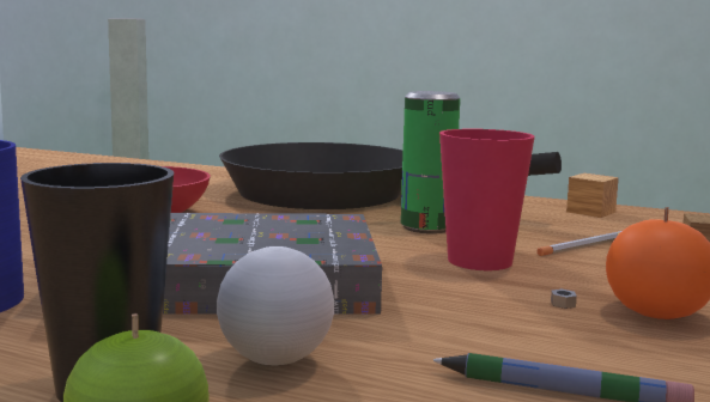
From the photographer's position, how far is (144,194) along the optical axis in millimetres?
365

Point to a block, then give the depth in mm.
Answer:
(592, 195), 835 mm

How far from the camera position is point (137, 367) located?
1.027ft

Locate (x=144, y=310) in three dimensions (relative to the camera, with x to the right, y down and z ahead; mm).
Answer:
(-105, 54, 383)

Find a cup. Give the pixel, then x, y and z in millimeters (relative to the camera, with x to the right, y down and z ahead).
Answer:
[97,253], at (-121, 24, 360)

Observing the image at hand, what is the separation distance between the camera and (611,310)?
548 millimetres

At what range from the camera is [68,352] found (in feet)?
1.23

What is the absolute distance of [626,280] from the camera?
51.7cm

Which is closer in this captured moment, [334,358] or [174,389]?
[174,389]

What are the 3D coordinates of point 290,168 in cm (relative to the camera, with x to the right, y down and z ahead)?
(-8.5, -4.4, 101.8)

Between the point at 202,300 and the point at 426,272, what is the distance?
193 millimetres

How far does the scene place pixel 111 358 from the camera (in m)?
0.32

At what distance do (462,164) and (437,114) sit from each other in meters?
0.12

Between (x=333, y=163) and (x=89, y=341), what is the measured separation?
0.67m

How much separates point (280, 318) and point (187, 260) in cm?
13.7

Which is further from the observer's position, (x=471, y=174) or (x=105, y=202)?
(x=471, y=174)

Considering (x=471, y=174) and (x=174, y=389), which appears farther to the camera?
(x=471, y=174)

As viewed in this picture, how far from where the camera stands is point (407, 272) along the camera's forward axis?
0.62 metres

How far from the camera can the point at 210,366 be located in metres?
0.44

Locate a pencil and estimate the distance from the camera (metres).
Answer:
(576, 244), 0.703 metres
